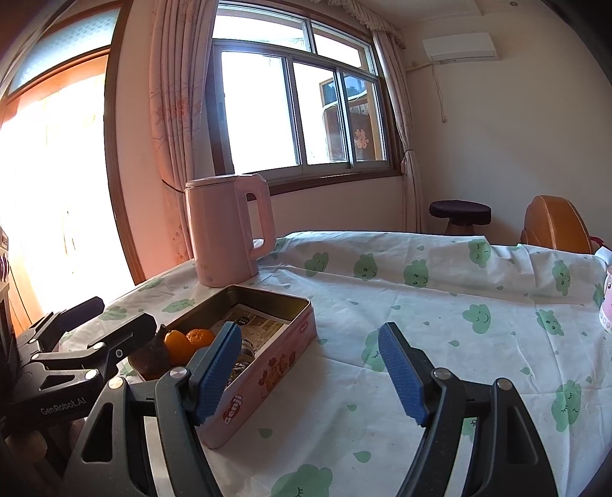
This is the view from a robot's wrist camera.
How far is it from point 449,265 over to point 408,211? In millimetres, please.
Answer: 2079 millimetres
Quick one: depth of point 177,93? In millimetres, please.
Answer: 724 millimetres
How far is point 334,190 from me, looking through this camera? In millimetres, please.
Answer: 1617 millimetres
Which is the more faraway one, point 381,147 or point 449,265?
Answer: Point 381,147
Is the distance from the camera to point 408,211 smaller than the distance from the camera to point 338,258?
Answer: No
